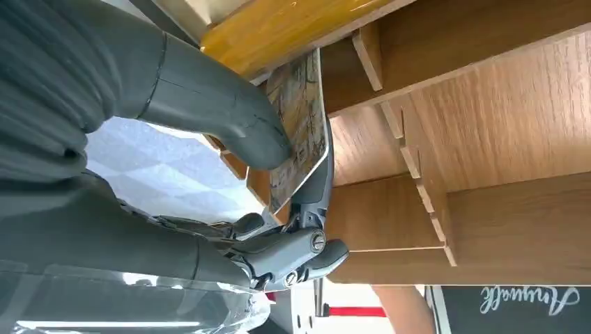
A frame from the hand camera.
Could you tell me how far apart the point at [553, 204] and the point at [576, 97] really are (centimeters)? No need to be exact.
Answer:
around 6 cm
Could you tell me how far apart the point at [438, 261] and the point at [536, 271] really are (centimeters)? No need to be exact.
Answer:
around 5 cm
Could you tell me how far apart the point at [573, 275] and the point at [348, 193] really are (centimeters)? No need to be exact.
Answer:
around 13 cm
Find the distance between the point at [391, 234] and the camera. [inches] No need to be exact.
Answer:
around 8 in
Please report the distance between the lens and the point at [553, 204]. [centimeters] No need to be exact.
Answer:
around 17 cm
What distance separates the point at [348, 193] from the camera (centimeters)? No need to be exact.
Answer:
around 23 cm
